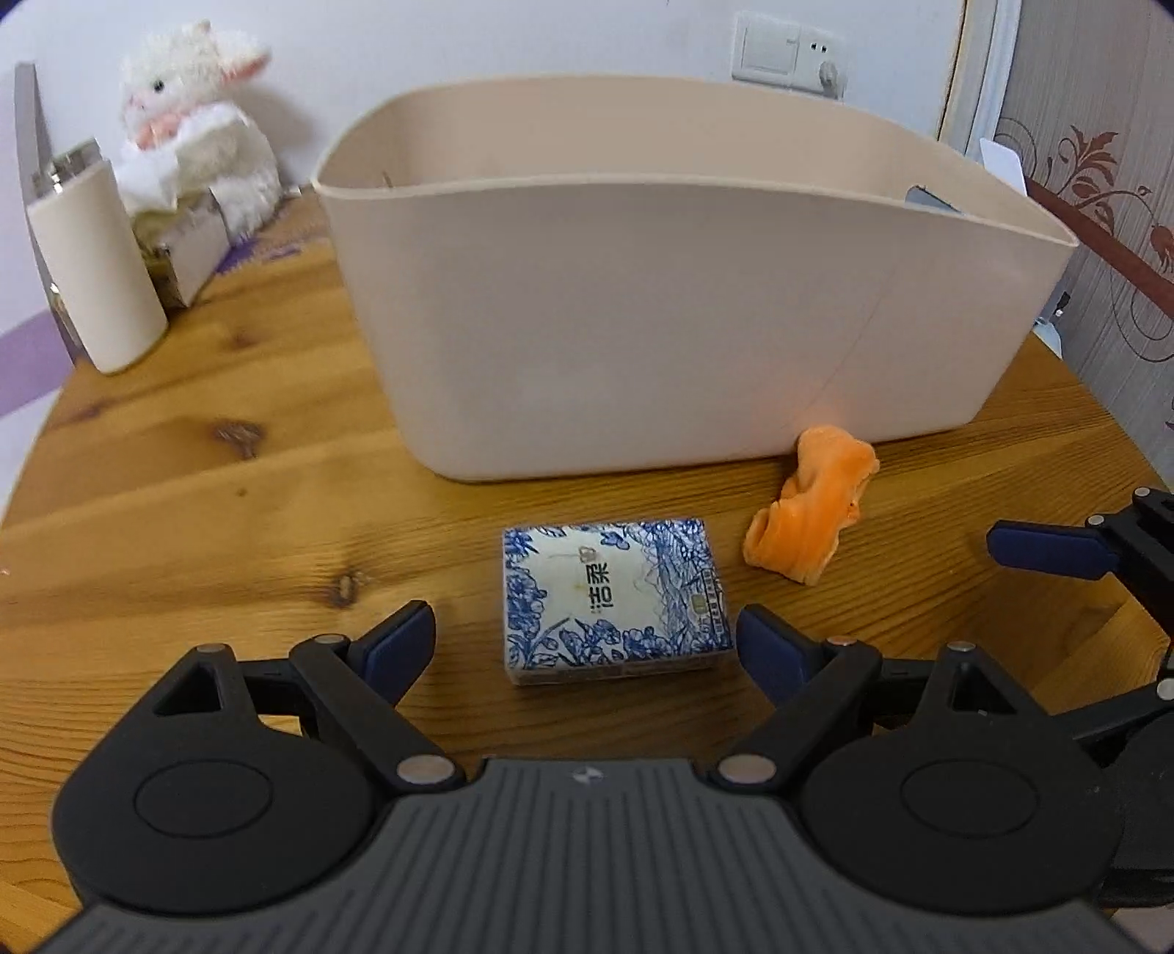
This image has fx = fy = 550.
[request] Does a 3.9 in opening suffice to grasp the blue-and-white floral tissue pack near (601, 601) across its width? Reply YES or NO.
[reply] YES
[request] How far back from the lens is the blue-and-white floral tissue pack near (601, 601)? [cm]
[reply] approx. 15.3 cm
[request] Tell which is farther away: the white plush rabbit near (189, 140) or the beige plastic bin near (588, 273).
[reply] the white plush rabbit
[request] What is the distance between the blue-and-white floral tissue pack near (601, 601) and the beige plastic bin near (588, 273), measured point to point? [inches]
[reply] approx. 3.5 in
